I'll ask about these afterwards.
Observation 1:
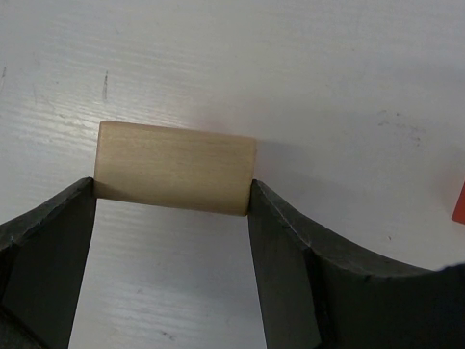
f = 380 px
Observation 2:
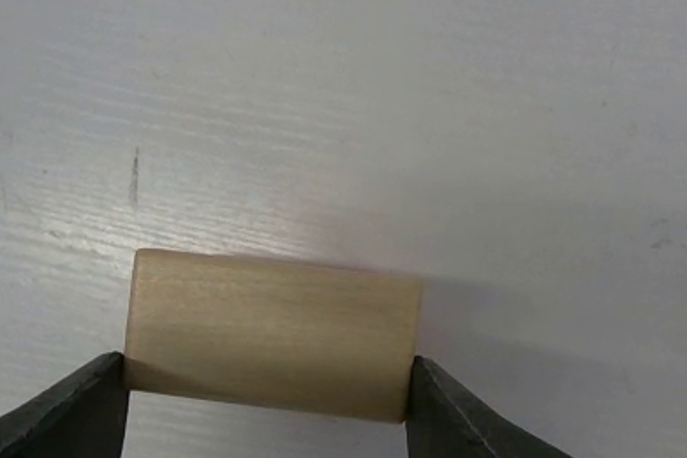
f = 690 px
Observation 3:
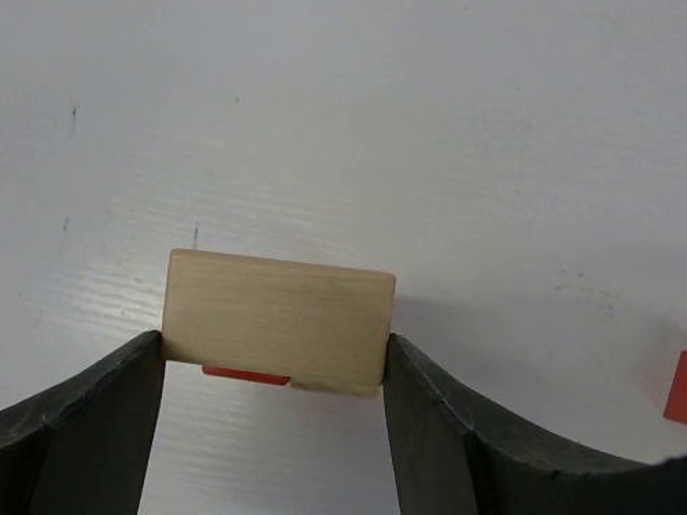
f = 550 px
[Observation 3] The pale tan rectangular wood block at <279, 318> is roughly 30mm across.
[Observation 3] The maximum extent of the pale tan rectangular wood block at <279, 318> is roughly 59mm.
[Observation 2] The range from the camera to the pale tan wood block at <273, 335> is 139mm.
